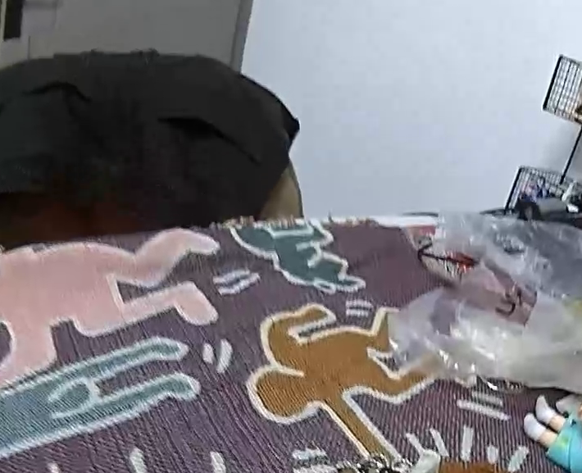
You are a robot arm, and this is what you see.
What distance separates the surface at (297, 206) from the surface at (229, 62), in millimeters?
about 1212 millimeters
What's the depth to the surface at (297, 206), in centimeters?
about 67.9 centimeters
